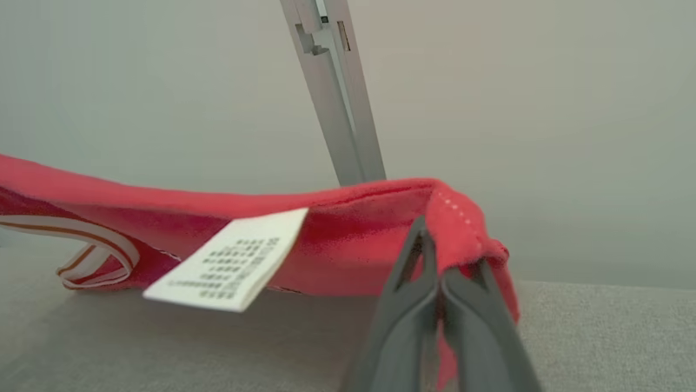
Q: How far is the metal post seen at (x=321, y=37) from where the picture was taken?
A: 52.7cm.
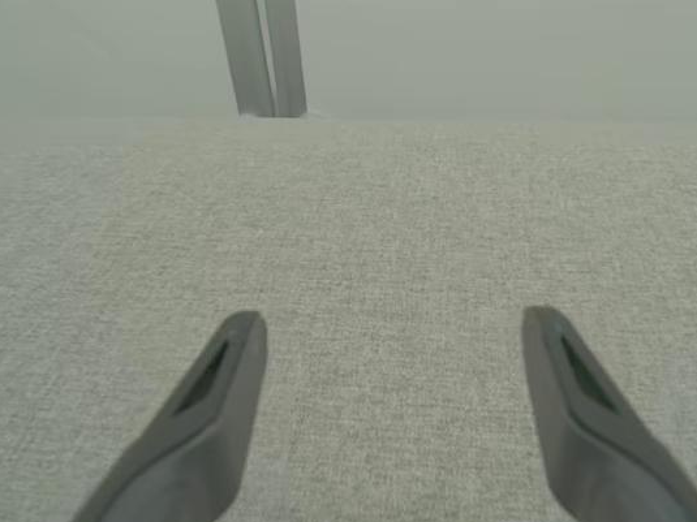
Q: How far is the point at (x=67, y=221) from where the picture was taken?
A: 27.7cm.
